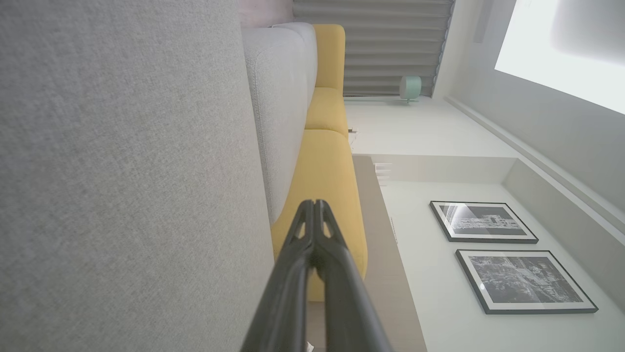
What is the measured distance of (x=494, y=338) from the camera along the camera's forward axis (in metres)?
1.106

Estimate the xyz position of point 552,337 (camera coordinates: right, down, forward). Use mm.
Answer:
(1184, 741, 1092)

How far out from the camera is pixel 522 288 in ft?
4.233

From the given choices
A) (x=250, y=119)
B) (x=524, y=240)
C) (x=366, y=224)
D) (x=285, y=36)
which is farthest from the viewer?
(x=524, y=240)

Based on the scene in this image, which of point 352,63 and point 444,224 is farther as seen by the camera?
point 352,63

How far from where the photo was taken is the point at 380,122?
2.722 metres

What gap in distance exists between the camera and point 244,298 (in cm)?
35.5

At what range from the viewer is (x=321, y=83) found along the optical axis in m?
2.720

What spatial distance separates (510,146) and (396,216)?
4.693 ft

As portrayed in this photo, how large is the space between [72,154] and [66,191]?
19mm

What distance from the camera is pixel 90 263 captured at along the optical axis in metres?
0.128

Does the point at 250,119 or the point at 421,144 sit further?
the point at 421,144

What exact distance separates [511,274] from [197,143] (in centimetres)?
180.4

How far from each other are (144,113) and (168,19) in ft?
0.270

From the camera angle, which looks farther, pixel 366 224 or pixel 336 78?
pixel 336 78

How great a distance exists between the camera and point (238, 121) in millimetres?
321

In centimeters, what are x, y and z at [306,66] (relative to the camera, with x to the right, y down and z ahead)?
(-3.6, -73.3, 143.9)

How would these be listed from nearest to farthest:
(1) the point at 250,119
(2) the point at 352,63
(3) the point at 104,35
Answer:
(3) the point at 104,35, (1) the point at 250,119, (2) the point at 352,63

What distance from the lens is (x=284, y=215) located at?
92.5cm

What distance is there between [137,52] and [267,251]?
427mm

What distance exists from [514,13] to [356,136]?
6.938 ft

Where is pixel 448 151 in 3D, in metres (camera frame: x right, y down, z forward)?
(1.213, -0.314, 2.110)

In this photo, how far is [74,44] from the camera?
0.112 metres
